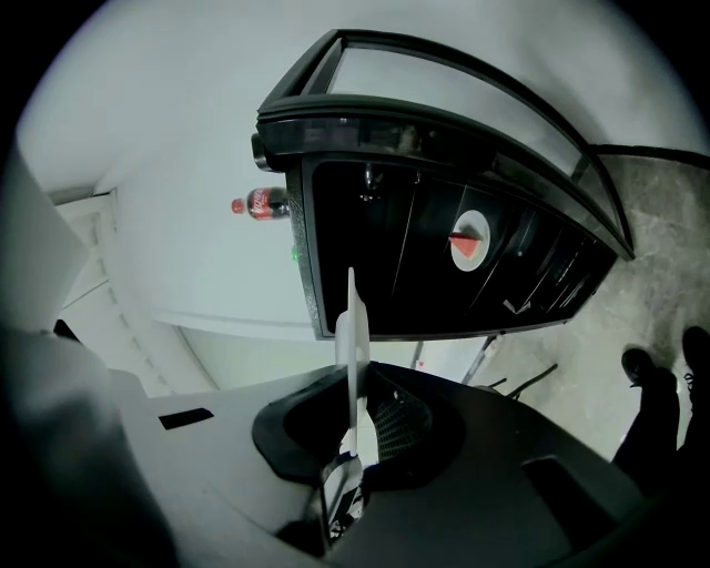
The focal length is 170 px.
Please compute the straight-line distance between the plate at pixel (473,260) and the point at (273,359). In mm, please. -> Approximately 1325 mm.
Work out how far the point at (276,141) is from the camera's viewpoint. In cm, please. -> Approximately 10.6 cm.
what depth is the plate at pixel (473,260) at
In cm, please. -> Approximately 34.4 cm.
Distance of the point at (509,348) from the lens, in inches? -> Approximately 31.1 in.
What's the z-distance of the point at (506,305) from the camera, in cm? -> Approximately 42.3 cm.
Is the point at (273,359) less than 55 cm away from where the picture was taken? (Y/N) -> N.
